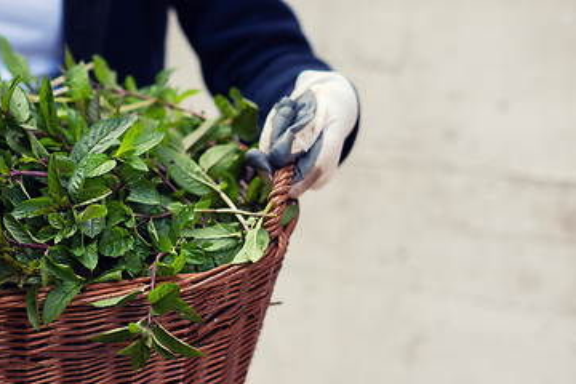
What depth would a depth sensor at the camera report for the work glove? Reply in plain English. Answer: Seen from the camera, the work glove lies at a depth of 56.8cm.
Say the depth of point x=167, y=300. Reply in plain English. Answer: Point x=167, y=300 sits 41.7cm from the camera.
Which is further off, point x=253, y=202 or point x=21, y=312? Reply in plain English. Answer: Of point x=253, y=202 and point x=21, y=312, the one farther from the camera is point x=253, y=202.
If I drew a straight line from point x=253, y=202 to the work glove located at x=308, y=130, how long would it be? Reply in plain English. Answer: The distance separating point x=253, y=202 and the work glove located at x=308, y=130 is roughly 8.8cm.
Depth estimate for point x=40, y=277, please. Reply in plain English. Answer: The z-distance from the camera to point x=40, y=277 is 41.5cm.
